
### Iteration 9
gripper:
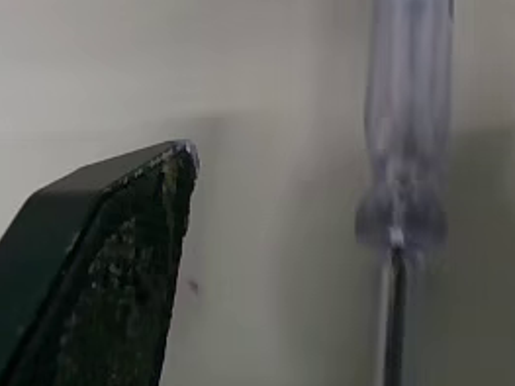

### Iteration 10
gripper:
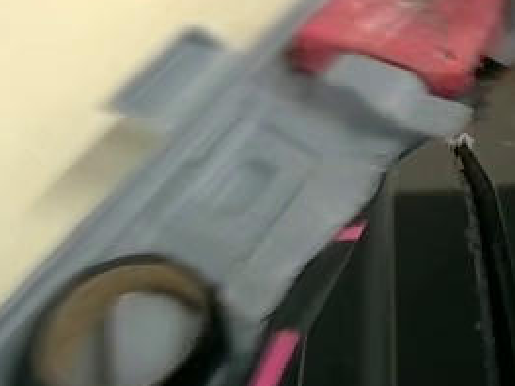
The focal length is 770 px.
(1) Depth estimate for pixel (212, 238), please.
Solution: 0.195 meters.
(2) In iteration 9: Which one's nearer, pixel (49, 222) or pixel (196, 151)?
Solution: Pixel (49, 222).
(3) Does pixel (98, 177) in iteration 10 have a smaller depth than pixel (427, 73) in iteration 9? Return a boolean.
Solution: False
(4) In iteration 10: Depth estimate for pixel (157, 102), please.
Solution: 0.235 meters.
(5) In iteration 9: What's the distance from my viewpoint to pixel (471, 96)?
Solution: 0.111 meters.
